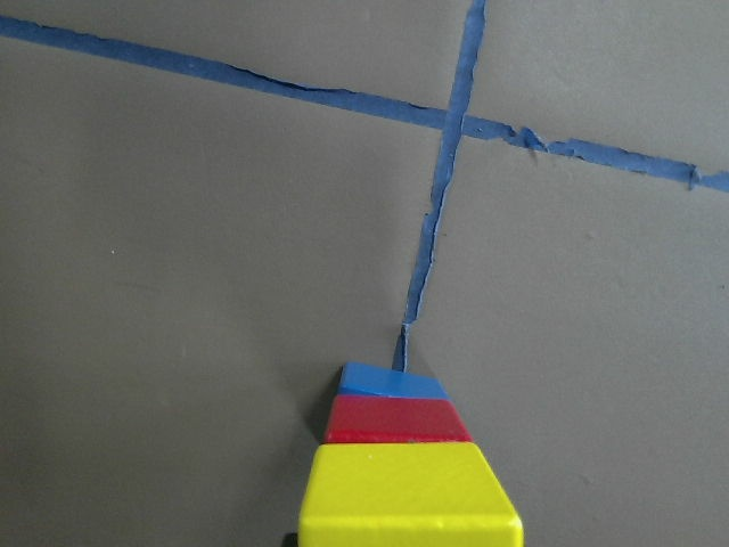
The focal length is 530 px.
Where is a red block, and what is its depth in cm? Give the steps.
Pixel: (360, 418)
Edge pixels: (329, 419), (460, 419)
Apparent size = 460 − 329 = 131 px
True size ≈ 5.0 cm
Depth = focal length × true size / apparent size = 530 × 5.0 / 131 = 20.2 cm
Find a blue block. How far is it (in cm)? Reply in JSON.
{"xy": [360, 378], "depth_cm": 24.2}
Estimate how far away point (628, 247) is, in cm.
27.3
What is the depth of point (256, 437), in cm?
27.4
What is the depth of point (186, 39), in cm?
26.5
